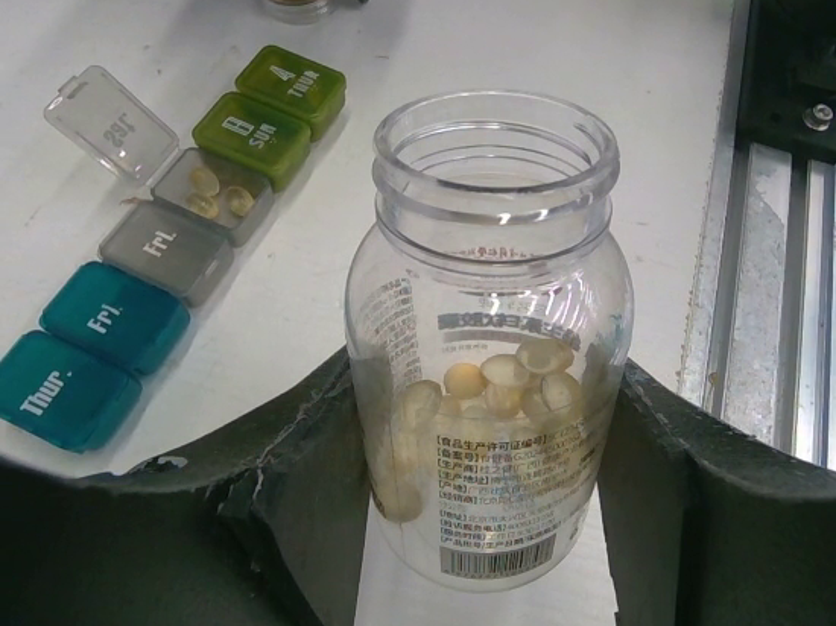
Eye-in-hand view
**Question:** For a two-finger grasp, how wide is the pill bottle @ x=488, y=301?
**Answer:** About 0.047m, judging by the image.

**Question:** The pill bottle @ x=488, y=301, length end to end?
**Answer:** Looks like 0.096m.

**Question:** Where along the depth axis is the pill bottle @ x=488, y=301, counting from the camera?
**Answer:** Roughly 0.087m.

